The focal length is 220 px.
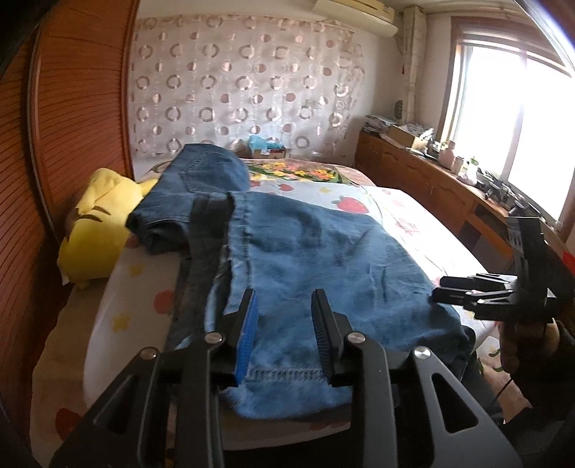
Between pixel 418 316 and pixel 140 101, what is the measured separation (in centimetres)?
232.6

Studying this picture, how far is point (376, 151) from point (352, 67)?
93.0cm

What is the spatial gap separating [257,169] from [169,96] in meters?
1.226

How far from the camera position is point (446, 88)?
1261mm

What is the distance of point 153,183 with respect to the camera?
2.230 feet

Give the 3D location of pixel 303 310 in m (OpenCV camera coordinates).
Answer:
(0.015, 0.061, 0.184)

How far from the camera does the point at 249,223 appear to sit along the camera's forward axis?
22.7 cm

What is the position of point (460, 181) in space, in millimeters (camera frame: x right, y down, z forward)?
(1214, -401, 1142)

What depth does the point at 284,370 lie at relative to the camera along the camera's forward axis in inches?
5.44

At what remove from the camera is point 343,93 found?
180.7 cm

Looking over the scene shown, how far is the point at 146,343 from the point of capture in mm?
170

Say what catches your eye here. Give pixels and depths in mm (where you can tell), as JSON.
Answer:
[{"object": "low wooden cabinet", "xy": [413, 172], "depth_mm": 1524}, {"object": "wooden wall", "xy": [79, 107]}, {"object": "yellow plush toy", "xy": [96, 230], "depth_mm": 386}]

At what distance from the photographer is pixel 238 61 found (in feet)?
4.774

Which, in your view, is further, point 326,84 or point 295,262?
point 326,84

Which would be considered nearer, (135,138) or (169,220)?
(169,220)

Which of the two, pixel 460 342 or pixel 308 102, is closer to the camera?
pixel 460 342

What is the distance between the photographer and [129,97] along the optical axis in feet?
4.370

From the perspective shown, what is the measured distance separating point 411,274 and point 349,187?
0.343 meters
